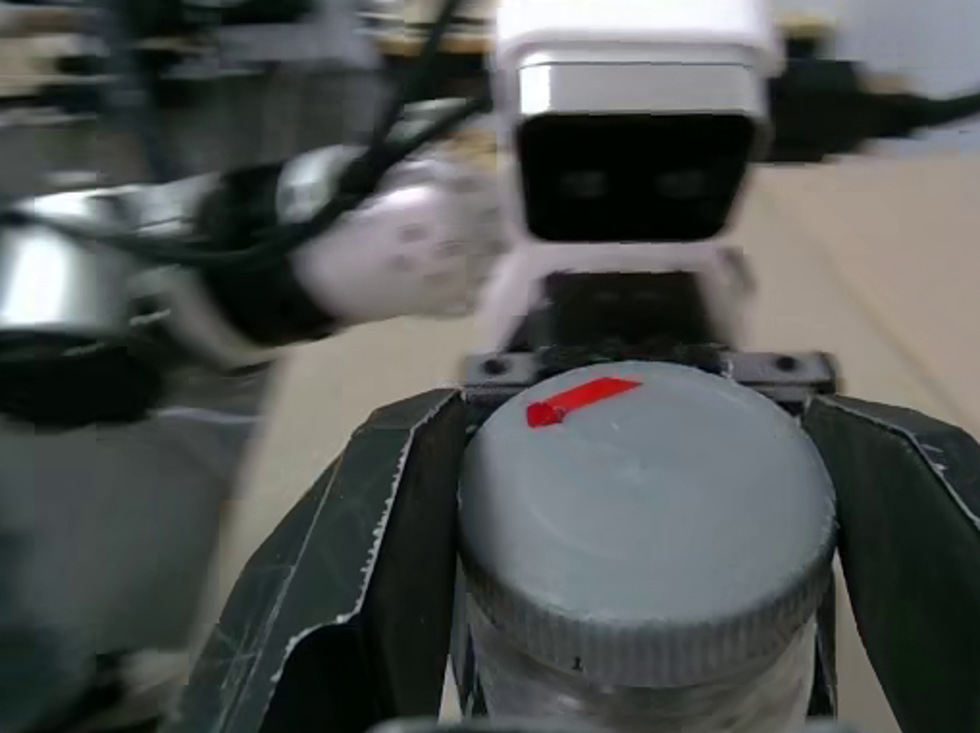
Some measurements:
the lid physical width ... 4.2 centimetres
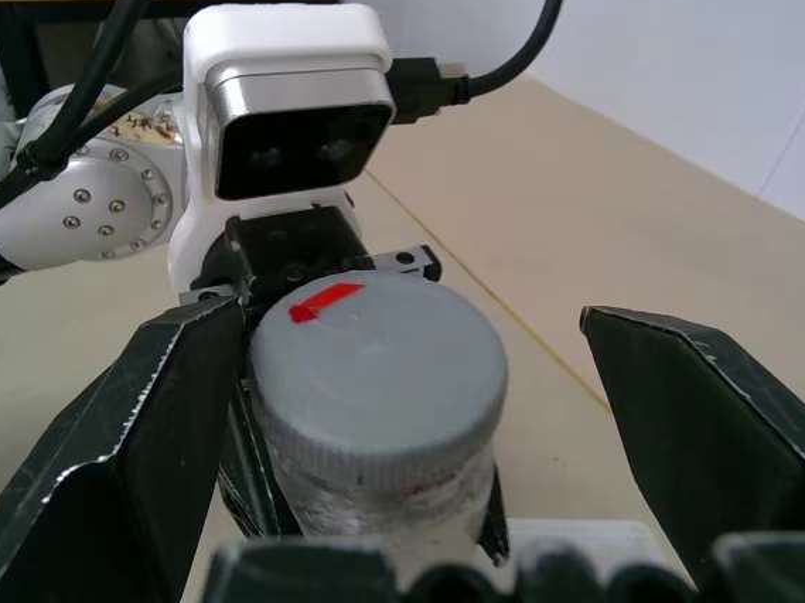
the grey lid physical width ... 4.4 centimetres
